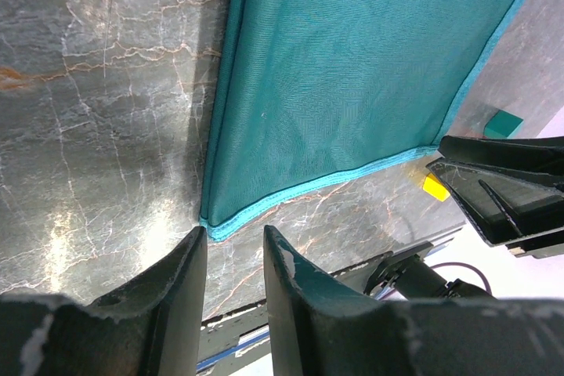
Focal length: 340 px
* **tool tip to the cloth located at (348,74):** 101 millimetres
